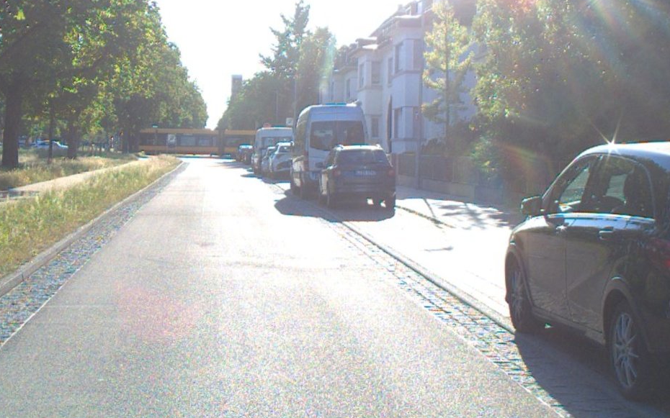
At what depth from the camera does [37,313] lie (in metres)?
10.4

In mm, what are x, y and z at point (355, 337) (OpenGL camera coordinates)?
(160, -990, -9511)

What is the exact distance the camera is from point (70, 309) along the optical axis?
35.1 feet

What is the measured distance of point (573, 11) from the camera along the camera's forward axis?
22.4 metres

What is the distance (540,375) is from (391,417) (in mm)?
1991

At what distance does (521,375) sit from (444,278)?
590 centimetres

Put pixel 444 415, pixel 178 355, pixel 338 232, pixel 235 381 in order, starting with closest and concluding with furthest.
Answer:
1. pixel 444 415
2. pixel 235 381
3. pixel 178 355
4. pixel 338 232

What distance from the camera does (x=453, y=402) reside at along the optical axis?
23.7ft

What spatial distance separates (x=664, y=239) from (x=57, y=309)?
18.4ft

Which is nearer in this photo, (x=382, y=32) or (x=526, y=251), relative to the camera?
(x=526, y=251)

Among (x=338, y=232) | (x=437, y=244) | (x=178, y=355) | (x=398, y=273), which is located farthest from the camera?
(x=338, y=232)

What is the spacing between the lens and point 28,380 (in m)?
7.39

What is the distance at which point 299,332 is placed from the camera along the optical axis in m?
9.60

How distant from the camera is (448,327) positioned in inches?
408

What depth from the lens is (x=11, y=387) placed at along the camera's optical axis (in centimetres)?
719

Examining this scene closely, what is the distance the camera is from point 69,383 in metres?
7.28

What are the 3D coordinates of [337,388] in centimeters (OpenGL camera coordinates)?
(1, -109, -751)

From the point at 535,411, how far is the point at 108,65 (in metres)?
41.4

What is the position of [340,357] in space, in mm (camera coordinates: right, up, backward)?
(34, -1027, -8527)

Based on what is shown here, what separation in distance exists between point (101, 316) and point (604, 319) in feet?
14.6

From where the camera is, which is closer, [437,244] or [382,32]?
[437,244]

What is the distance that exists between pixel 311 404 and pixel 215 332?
8.60 feet

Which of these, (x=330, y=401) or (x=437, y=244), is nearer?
(x=330, y=401)
